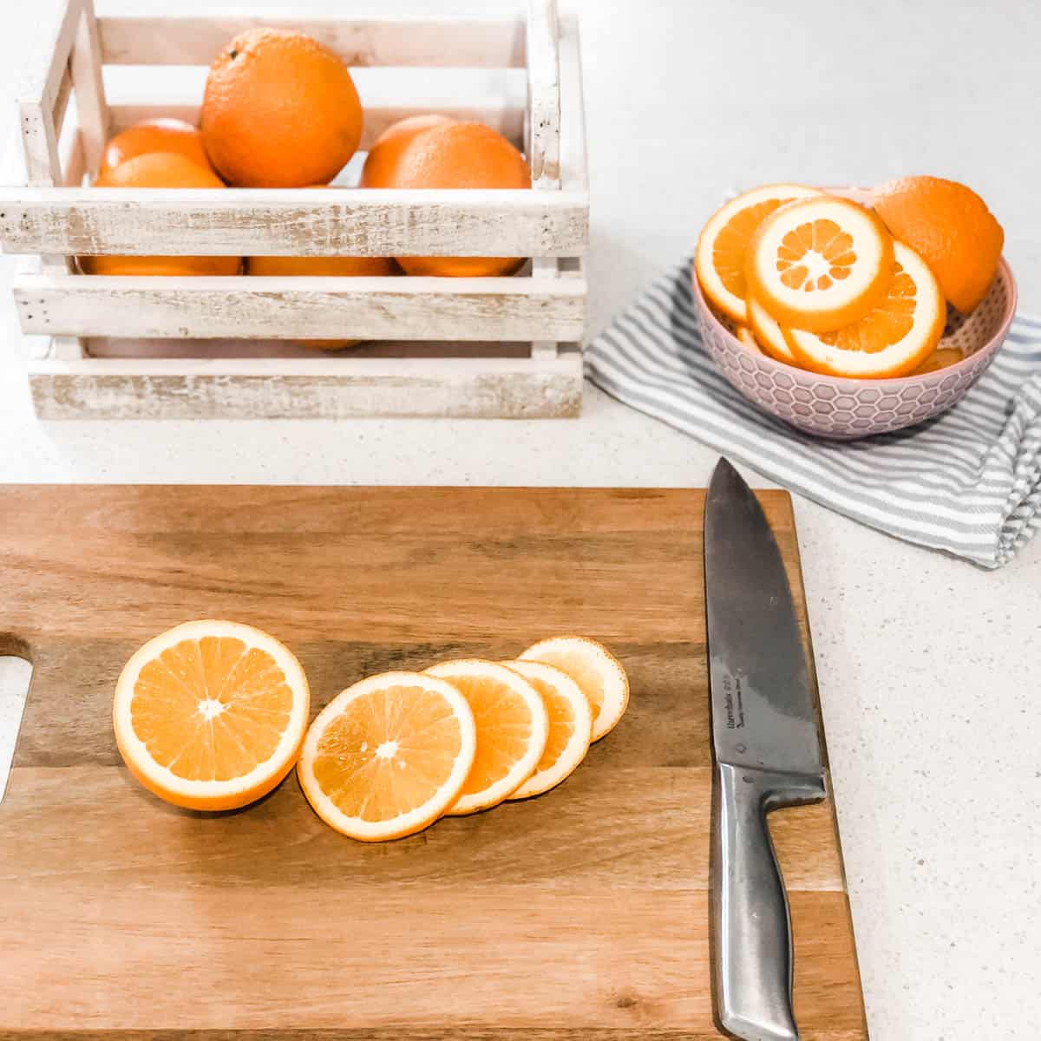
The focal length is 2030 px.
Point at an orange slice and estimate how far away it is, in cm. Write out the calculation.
Pixel: (210, 714)
Opposite edges: (116, 743), (306, 683)
Apparent size = √((306 - 116)² + (743 - 683)²) = 199 px
True size ≈ 7.8 cm
Depth = focal length × true size / apparent size = 2030 × 7.8 / 199 = 79.6 cm
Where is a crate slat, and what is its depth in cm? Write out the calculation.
Pixel: (302, 308)
Opposite edges: (15, 300), (585, 308)
Apparent size = √((585 - 15)² + (308 - 300)²) = 570 px
True size ≈ 26.6 cm
Depth = focal length × true size / apparent size = 2030 × 26.6 / 570 = 94.7 cm
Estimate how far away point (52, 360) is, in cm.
97.8
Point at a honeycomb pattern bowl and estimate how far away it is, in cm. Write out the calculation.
Pixel: (863, 395)
Opposite edges: (738, 389), (994, 354)
Apparent size = √((994 - 738)² + (389 - 354)²) = 258 px
True size ≈ 12.0 cm
Depth = focal length × true size / apparent size = 2030 × 12.0 / 258 = 94.4 cm
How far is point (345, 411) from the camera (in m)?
0.995
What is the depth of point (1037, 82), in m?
1.261
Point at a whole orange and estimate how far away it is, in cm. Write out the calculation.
Pixel: (279, 110)
Opposite edges: (227, 46), (333, 177)
Apparent size = √((333 - 227)² + (177 - 46)²) = 169 px
True size ≈ 8.0 cm
Depth = focal length × true size / apparent size = 2030 × 8.0 / 169 = 96.1 cm
